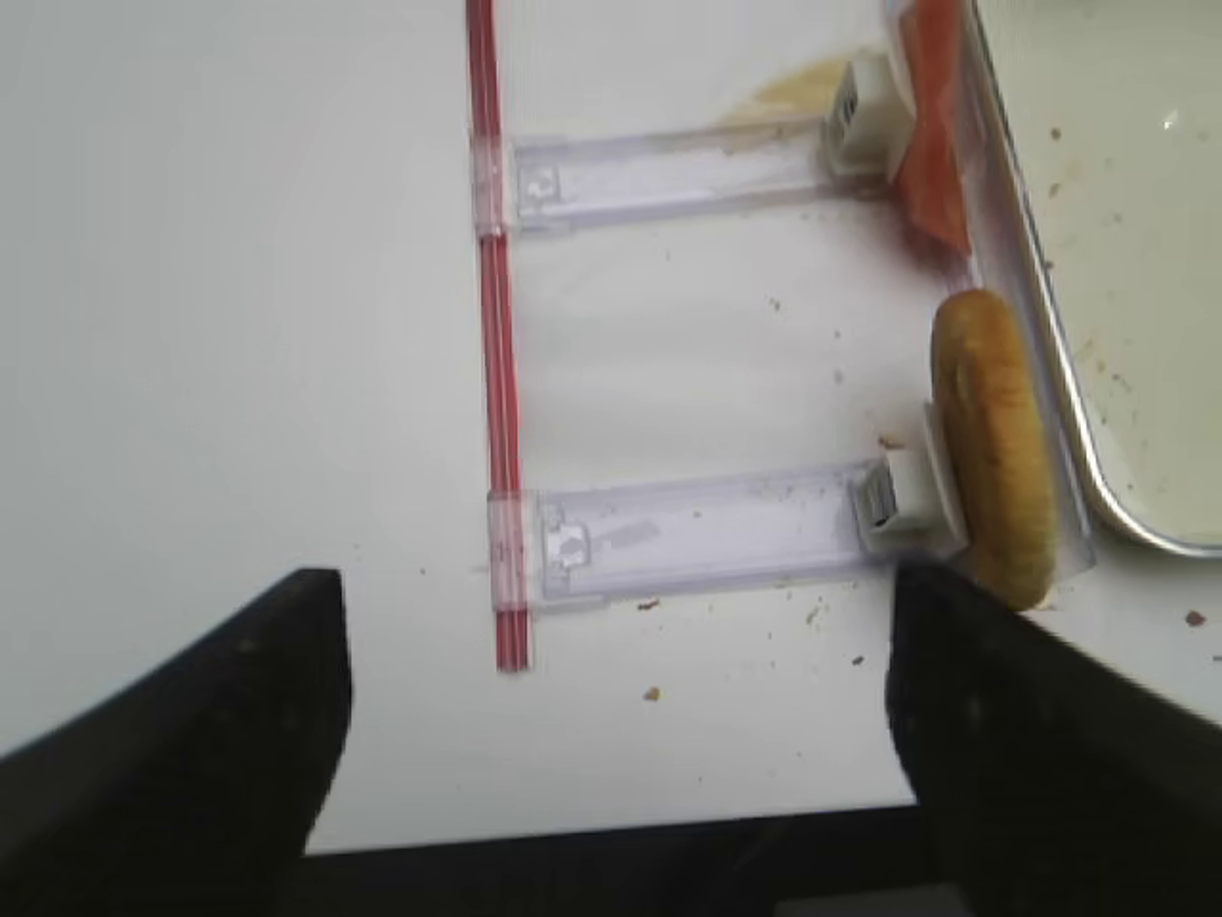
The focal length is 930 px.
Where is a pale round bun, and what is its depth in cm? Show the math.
Position in the image: (982, 377)
Endpoints: (962, 292), (1030, 606)
Span in pixels = √((1030 - 962)² + (606 - 292)²) = 321 px
Real span ≈ 8.3 cm
Distance = focal length · real span / span in pixels = 930 · 8.3 / 321 = 24.0 cm
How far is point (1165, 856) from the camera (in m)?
0.064
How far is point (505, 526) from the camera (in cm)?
31.4
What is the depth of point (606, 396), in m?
0.327
